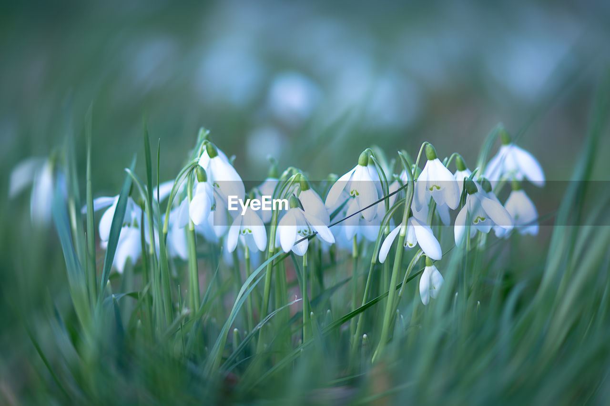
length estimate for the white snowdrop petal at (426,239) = 2.1 centimeters
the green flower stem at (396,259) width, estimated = 0.3 centimeters
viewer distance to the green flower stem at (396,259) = 25.0 centimeters
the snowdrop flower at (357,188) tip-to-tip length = 2.7 centimeters
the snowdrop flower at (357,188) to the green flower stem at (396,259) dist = 3.5 centimeters
